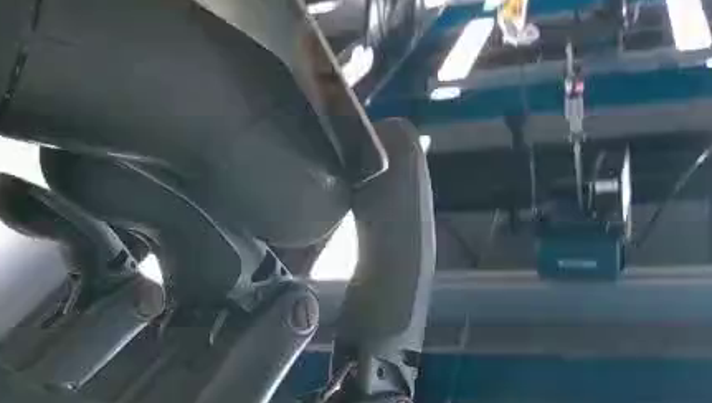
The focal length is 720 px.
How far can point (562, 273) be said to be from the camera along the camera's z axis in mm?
2140

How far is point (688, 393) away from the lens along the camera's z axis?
79.55 inches

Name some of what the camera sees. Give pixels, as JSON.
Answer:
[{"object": "card", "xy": [261, 20]}]

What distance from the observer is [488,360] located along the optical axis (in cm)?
228.3

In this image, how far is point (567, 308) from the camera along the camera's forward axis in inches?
90.48

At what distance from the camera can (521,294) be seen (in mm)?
2345

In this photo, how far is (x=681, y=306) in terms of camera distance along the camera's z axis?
2169 mm

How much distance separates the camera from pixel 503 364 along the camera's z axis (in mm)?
2260
